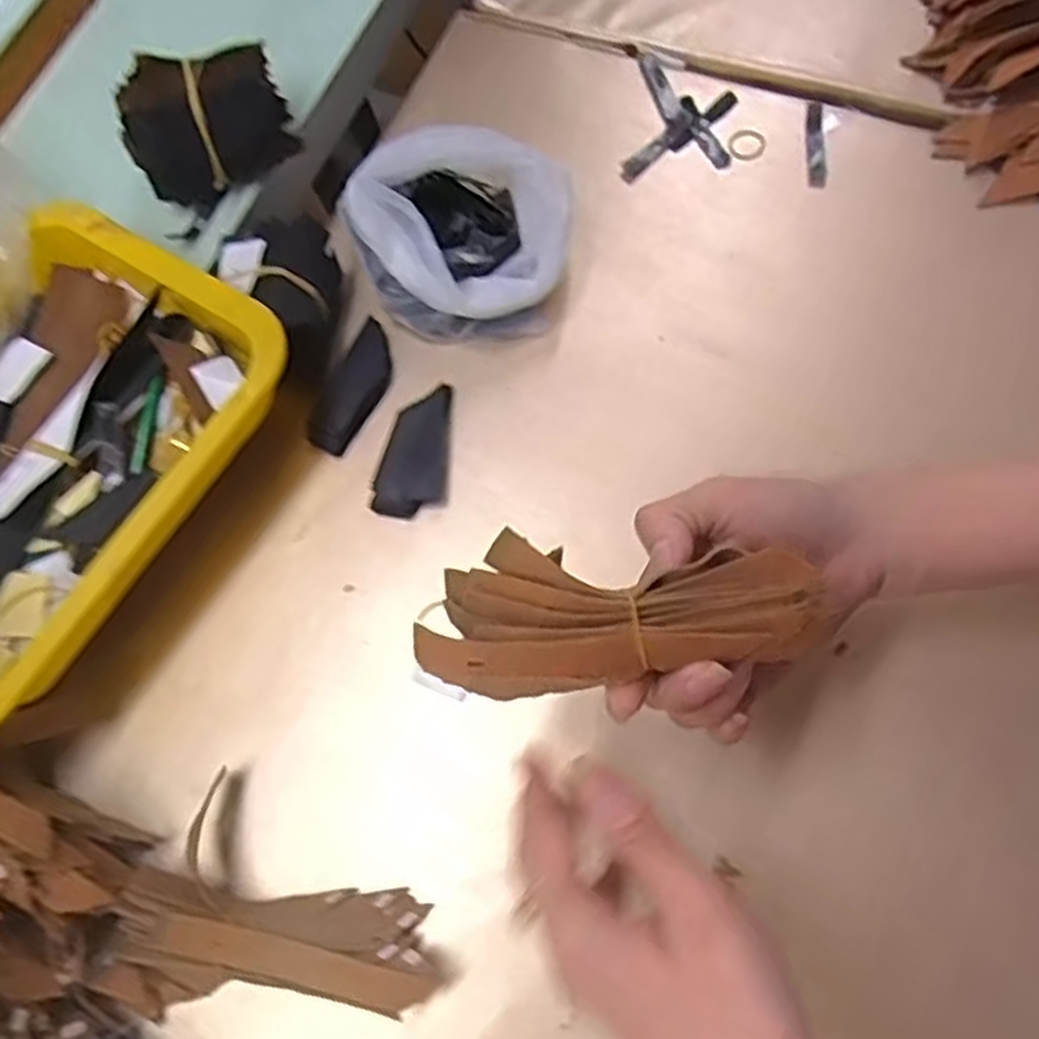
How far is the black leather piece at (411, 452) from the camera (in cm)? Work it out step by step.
Opposite edges: (422, 397), (408, 520)
Real span ~ 6.9 cm
Apparent span = sqrt((422 - 408)**2 + (520 - 397)**2) = 124 px
Focal length ~ 850 px
Distance = focal length * real span / apparent span = 850 * 6.9 / 124 = 47.3 cm
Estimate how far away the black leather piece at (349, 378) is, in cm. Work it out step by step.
Opposite edges: (387, 339), (313, 446)
Real span ~ 7.4 cm
Apparent span = sqrt((387 - 313)**2 + (446 - 339)**2) = 130 px
Distance = focal length * real span / apparent span = 850 * 7.4 / 130 = 48.4 cm
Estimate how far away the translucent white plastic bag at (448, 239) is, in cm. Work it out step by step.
Opposite edges: (340, 214), (571, 214)
Real span ~ 13.0 cm
Apparent span = 571 - 340 = 231 px
Distance = focal length * real span / apparent span = 850 * 13.0 / 231 = 47.8 cm
